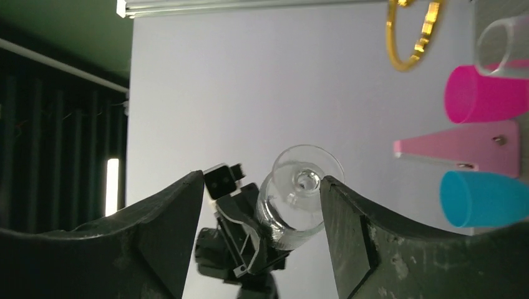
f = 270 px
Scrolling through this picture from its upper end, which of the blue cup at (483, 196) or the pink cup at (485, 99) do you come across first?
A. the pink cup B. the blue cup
A. the pink cup
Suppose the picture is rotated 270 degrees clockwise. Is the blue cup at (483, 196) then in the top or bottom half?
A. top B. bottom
A. top
